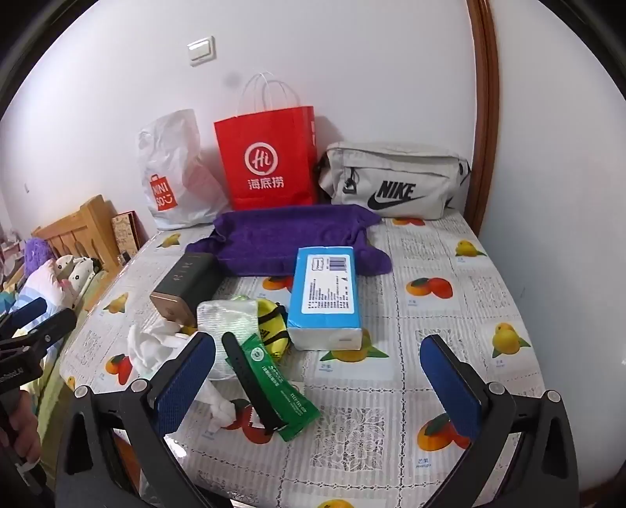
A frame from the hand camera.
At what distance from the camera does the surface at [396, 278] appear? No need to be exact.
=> That's 41 centimetres.
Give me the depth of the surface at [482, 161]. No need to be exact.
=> It's 54 centimetres away.
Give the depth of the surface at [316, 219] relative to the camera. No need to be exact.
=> About 57 centimetres from the camera.
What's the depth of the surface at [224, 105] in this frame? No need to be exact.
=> 54 centimetres, roughly.
